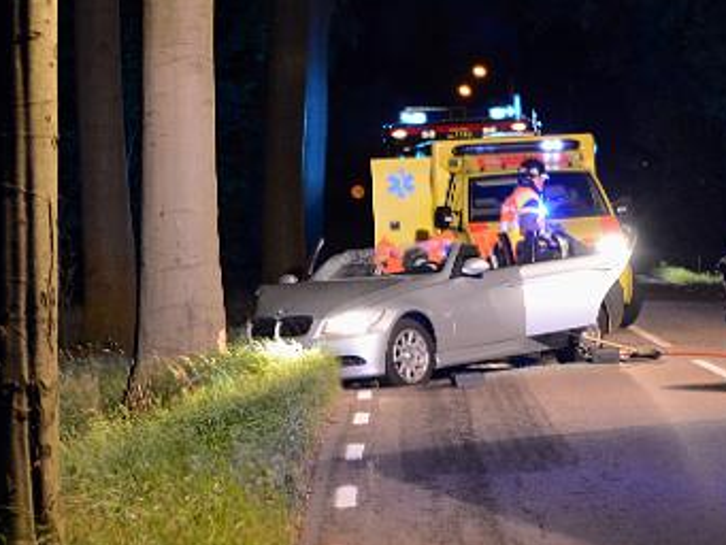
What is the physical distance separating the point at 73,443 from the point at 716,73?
39.7 m

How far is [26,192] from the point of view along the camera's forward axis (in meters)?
10.2

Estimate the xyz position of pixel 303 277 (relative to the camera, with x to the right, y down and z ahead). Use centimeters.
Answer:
(-62, 6, 2468)

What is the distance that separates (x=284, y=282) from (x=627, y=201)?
7.29 metres

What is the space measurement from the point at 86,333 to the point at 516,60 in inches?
2105

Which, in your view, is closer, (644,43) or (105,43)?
(105,43)

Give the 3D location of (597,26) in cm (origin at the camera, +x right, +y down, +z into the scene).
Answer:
(557, -584, 5599)

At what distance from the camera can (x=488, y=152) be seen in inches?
1219

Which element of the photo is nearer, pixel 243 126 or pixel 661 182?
pixel 243 126

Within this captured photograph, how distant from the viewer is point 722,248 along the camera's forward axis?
6856 centimetres

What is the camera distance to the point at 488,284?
23620mm

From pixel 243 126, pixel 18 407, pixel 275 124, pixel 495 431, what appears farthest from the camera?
pixel 243 126

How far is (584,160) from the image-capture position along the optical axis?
30222 mm

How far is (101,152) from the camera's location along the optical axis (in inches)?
1050

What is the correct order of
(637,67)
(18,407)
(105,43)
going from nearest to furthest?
1. (18,407)
2. (105,43)
3. (637,67)

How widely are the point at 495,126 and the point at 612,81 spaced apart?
138 feet

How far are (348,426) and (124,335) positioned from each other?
27.4 ft

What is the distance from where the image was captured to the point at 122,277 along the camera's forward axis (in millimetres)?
27196

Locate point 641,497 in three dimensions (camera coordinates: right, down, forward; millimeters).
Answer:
(1669, 1344, 14048)

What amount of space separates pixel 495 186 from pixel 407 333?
850cm

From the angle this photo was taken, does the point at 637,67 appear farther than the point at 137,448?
Yes

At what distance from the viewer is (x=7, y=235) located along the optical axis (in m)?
10.2

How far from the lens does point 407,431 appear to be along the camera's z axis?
61.5 feet
